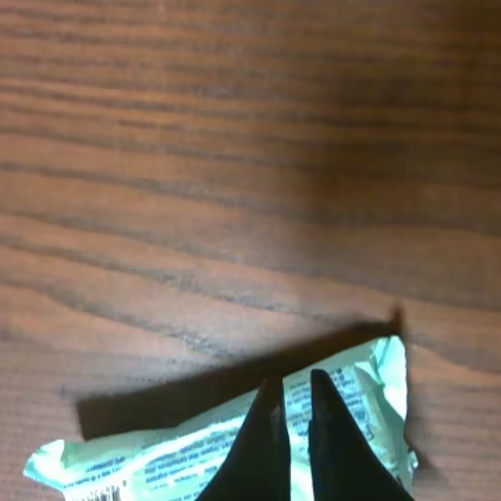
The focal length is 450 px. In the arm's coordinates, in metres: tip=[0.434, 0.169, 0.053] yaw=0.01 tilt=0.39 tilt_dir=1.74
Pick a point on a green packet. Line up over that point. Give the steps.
Green packet: pixel (155, 465)
Going straight down, the gripper lands at: (297, 343)
Error right in the picture ≈ -0.041 m
Error up in the picture ≈ -0.032 m
Picture right, in the arm's axes = (cos(yaw), sin(yaw)) = (cos(0.01), sin(0.01)) = (1.000, 0.010)
Picture up, in the arm's axes = (-sin(yaw), cos(yaw)) = (-0.010, 1.000)
Move = error right × picture right + error up × picture up = -0.041 × (1.000, 0.010) + (-0.032) × (-0.010, 1.000) = (-0.041, -0.032) m
New position = tip + move = (0.434, 0.169) + (-0.041, -0.032) = (0.393, 0.137) m
Distance to move = √((-0.041)² + (-0.032)²) = 0.052 m
Lined up to begin with (within 0.02 m)? 0.052 ≥ 0.02, so no
